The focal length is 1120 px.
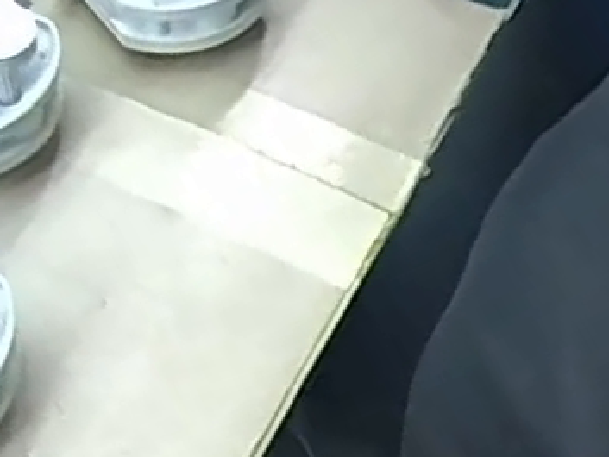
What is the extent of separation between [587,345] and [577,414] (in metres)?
0.017

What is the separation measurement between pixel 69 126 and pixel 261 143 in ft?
0.192

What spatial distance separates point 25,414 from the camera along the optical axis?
11.18 inches

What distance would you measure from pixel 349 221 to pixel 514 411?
0.077 m

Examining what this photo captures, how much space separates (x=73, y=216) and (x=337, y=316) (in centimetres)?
8.3

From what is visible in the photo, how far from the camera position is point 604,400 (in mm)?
265

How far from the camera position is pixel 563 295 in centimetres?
29.1

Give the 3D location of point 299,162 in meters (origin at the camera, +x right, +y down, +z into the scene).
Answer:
(-0.002, -0.020, 0.344)

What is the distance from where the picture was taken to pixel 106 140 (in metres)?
0.340

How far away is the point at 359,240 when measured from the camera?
1.084 feet

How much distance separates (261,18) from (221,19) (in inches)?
0.93

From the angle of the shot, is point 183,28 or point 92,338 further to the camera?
point 183,28

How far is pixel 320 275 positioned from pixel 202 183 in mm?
46

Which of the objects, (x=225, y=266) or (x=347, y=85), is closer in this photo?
(x=225, y=266)

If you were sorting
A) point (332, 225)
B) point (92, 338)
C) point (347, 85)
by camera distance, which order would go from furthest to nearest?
point (347, 85), point (332, 225), point (92, 338)

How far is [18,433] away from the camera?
28.2 cm

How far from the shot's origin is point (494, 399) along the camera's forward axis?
299 millimetres

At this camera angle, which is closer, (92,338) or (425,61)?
(92,338)

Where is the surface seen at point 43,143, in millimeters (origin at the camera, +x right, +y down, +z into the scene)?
(-76, -25, 325)

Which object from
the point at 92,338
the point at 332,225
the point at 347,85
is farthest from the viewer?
the point at 347,85

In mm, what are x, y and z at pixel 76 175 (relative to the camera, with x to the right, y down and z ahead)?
(-68, -16, 334)

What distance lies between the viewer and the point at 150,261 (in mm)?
320

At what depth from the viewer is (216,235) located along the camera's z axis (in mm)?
323
